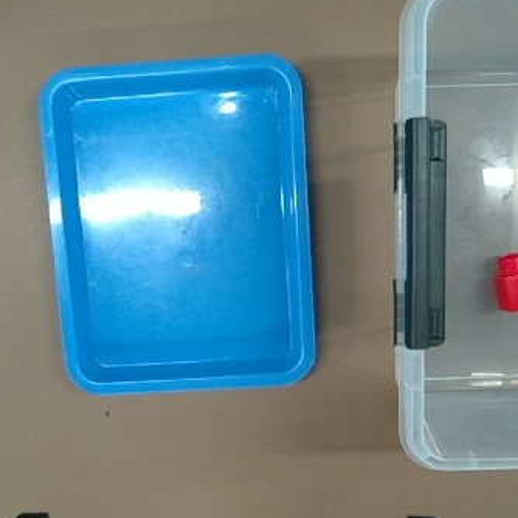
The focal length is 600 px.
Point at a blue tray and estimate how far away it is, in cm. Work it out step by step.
Location: (59, 225)
Edges: (169, 62), (187, 390)
Apparent span = √((187 − 169)² + (390 − 62)²) = 328 px
Real span ≈ 32.9 cm
Depth = focal length × real span / apparent span = 600 × 32.9 / 328 = 60.2 cm
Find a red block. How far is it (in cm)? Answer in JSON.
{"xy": [517, 283], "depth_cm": 60.3}
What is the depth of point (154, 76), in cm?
58.5
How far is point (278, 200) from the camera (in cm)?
63.0
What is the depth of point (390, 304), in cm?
64.2
